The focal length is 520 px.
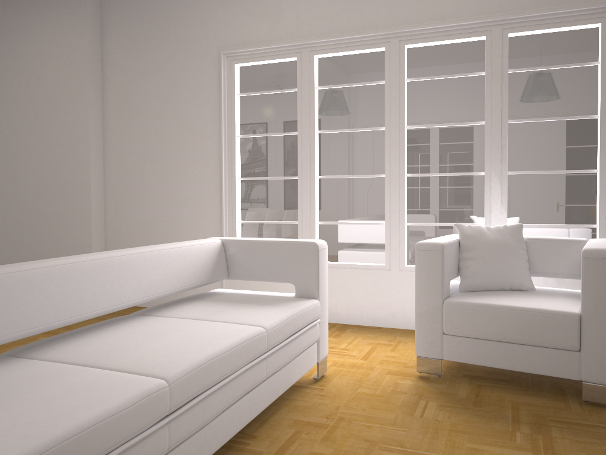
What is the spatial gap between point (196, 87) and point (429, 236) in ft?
8.63

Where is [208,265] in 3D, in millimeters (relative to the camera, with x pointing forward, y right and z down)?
(3135, -564, 290)

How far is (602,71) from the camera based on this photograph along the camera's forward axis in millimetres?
3843

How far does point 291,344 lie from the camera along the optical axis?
272 centimetres

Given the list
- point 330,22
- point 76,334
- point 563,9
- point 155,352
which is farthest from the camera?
point 330,22

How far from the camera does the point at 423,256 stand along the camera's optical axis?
321 cm

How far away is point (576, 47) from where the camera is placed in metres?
3.94

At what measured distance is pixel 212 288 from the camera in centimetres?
511

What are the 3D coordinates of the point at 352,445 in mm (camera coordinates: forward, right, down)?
(2348, 221, 1025)

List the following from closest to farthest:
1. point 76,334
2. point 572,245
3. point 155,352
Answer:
1. point 155,352
2. point 76,334
3. point 572,245

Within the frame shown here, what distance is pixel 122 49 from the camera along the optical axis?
5.40 m

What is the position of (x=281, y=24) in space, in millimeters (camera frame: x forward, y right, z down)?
(4748, -190, -1735)

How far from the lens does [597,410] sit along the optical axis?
8.94ft

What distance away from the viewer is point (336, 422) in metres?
2.60

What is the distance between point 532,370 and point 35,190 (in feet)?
16.8

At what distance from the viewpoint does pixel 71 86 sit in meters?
5.43

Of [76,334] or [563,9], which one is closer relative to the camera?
[76,334]

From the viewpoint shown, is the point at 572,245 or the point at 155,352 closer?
the point at 155,352

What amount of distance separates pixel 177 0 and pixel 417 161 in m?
2.84

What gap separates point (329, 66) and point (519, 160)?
1.80 metres

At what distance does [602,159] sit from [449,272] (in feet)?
5.33

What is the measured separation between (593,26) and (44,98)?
5.19 meters

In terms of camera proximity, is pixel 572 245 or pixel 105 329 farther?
pixel 572 245
